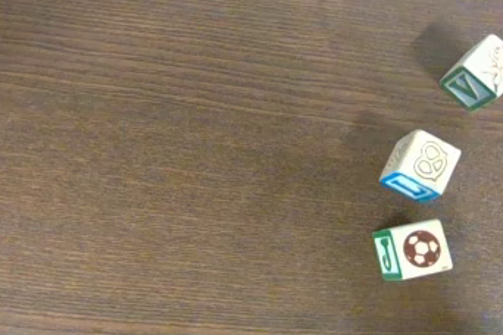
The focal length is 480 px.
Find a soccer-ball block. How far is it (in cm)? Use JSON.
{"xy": [411, 247], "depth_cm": 27.3}
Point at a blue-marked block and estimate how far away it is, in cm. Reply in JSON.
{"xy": [394, 181], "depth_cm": 29.8}
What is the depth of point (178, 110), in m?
0.318
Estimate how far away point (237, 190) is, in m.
0.309
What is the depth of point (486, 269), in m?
0.303
